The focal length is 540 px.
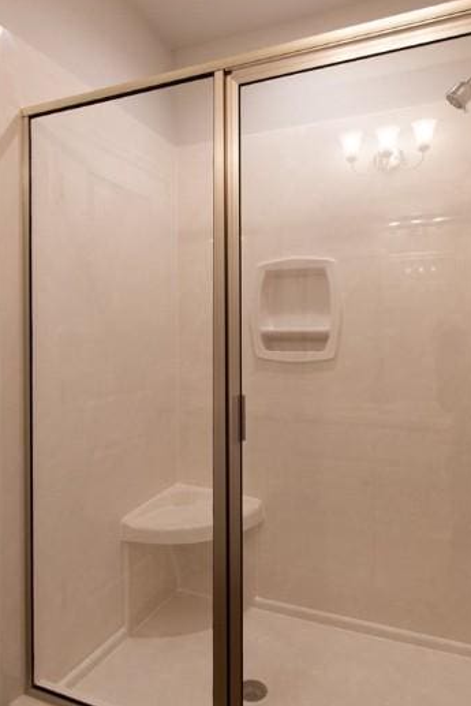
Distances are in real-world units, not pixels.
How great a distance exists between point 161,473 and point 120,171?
50.2 inches

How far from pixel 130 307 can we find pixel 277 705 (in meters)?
1.56

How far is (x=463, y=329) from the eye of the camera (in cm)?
211

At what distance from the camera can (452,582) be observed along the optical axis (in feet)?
7.07

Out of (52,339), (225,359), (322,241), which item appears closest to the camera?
(225,359)

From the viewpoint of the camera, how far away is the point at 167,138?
2.33m

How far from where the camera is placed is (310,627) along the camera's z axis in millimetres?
2181

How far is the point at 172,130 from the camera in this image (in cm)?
230

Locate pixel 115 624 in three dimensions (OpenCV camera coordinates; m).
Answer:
(-0.48, 1.09, 2.12)

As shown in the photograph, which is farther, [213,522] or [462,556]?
[462,556]

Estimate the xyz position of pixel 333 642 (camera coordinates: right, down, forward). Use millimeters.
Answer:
(394, 1166, 2149)

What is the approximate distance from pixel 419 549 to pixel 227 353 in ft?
4.23

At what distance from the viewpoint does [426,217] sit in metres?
2.17

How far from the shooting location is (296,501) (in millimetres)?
2201

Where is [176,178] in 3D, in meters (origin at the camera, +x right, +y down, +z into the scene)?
(-0.26, -0.77, 2.45)

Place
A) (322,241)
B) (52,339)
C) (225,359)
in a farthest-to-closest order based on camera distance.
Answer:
(322,241), (52,339), (225,359)

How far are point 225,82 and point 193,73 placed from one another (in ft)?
0.34

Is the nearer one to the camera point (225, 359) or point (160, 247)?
point (225, 359)

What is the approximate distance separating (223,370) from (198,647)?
118 cm

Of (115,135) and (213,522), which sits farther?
(115,135)

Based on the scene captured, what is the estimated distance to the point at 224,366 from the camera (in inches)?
61.2

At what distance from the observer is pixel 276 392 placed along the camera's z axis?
209 cm

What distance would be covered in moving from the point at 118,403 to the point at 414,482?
4.06 ft
